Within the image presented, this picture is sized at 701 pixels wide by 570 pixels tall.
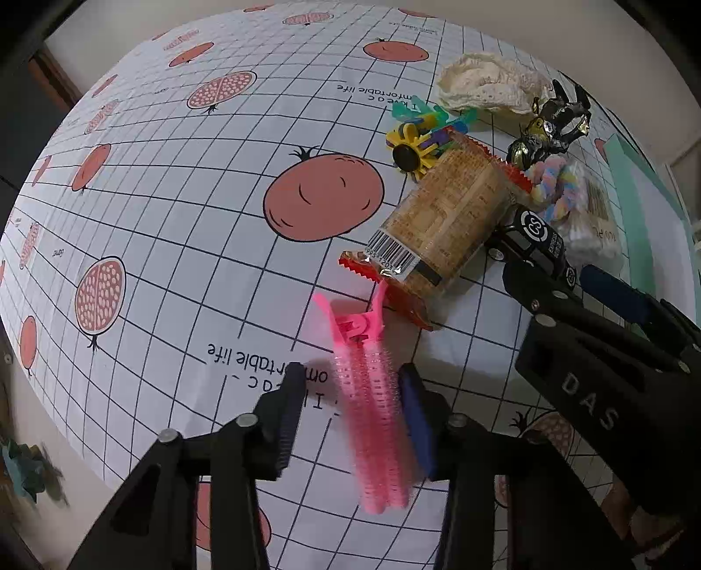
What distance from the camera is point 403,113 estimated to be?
5.93 inches

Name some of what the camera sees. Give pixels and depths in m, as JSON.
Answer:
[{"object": "pomegranate-print tablecloth", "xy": [175, 211], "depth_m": 0.148}, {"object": "snack packet", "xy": [442, 219], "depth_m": 0.111}, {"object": "pink hair-roller clip", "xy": [372, 395], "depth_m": 0.110}]

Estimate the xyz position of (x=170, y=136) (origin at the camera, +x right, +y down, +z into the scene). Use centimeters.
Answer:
(-15.9, -14.6, 16.4)

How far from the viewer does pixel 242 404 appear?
0.126m

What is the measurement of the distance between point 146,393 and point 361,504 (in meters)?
0.142

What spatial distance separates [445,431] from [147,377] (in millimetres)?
164

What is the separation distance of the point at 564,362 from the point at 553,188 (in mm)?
116

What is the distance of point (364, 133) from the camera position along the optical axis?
0.527 feet

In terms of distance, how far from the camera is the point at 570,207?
0.395 ft

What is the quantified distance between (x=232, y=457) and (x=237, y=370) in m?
0.076

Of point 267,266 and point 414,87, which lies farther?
point 414,87

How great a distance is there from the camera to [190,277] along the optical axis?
0.456ft

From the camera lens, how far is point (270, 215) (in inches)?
5.78

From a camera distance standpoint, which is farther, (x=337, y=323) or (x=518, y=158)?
(x=518, y=158)

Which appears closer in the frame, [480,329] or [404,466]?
[404,466]

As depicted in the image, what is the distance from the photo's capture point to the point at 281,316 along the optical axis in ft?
0.445

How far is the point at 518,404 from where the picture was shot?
0.127 metres

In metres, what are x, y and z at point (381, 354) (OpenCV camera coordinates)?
(0.013, 0.022, 0.113)
